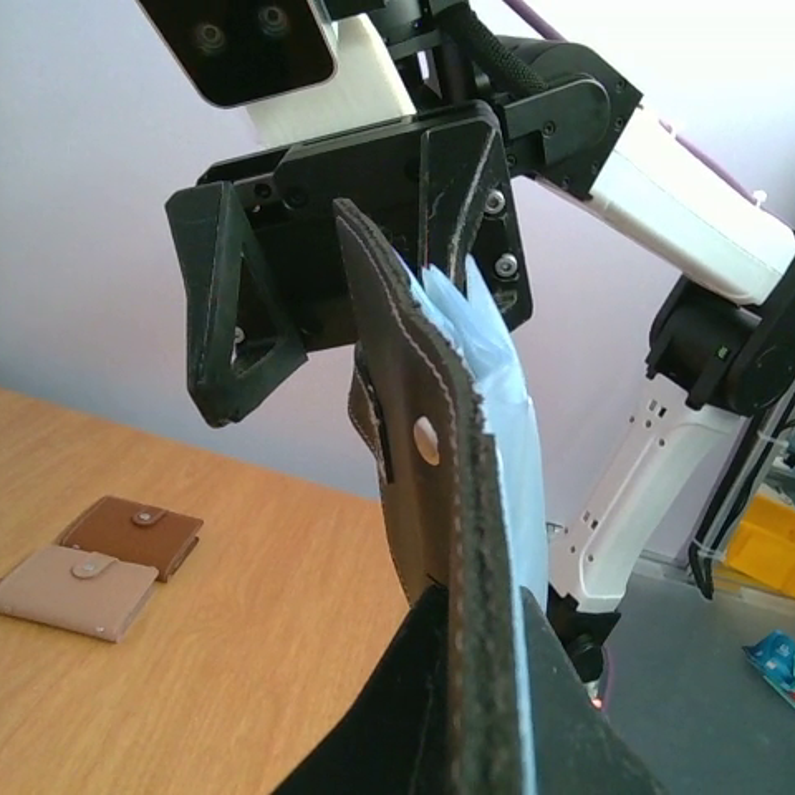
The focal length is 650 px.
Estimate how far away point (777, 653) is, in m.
0.755
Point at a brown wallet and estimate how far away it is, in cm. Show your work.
Location: (120, 529)
Opposite edges: (81, 515), (188, 552)
Span in the image = √((188 - 81)² + (552 - 515)²) = 113 px
Actual span ≈ 11.0 cm
Distance from the camera = focal length · actual span / span in the image = 650 · 11.0 / 113 = 63.3 cm
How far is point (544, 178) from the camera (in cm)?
30.1
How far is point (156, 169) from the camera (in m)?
0.736
